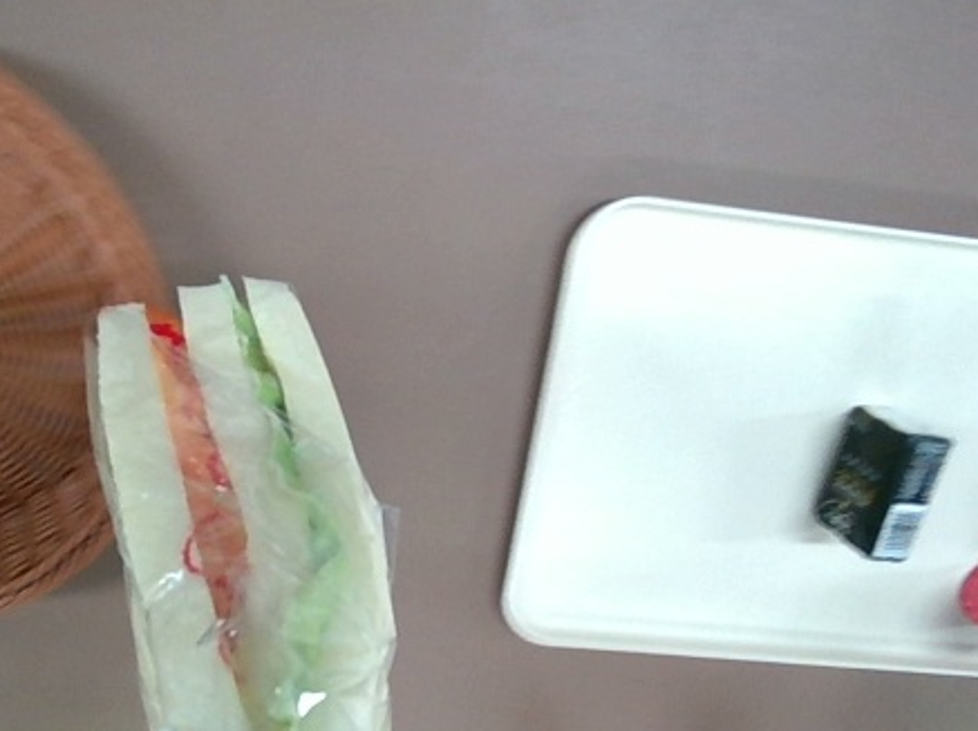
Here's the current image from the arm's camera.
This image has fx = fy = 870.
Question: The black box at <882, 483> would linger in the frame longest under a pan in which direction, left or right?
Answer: right

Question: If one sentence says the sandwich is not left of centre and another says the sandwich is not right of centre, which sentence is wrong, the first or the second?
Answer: the first

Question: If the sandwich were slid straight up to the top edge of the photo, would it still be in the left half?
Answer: yes

